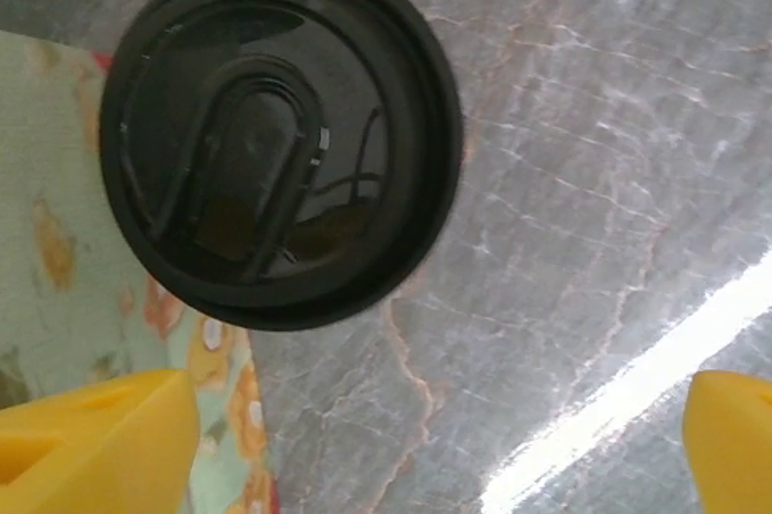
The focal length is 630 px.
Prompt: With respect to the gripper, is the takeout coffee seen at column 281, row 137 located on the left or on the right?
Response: left

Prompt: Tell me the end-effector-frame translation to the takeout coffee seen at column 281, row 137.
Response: left by 3.3 cm, then up by 2.0 cm, then forward by 5.2 cm

